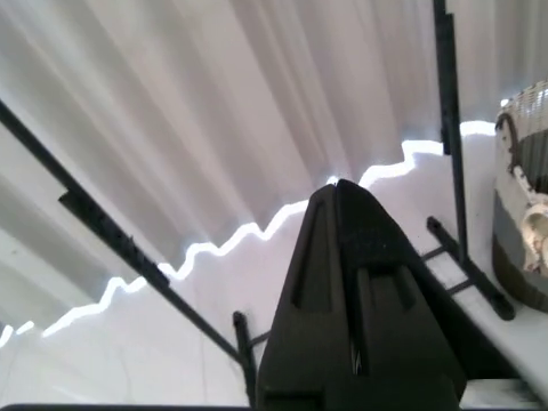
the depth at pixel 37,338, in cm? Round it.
approximately 152 cm

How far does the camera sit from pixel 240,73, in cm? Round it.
approximately 115 cm

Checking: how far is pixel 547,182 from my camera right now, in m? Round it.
approximately 1.02 m

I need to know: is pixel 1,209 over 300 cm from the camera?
nope

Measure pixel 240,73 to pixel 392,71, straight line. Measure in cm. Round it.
approximately 51 cm

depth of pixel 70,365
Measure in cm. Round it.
approximately 137 cm

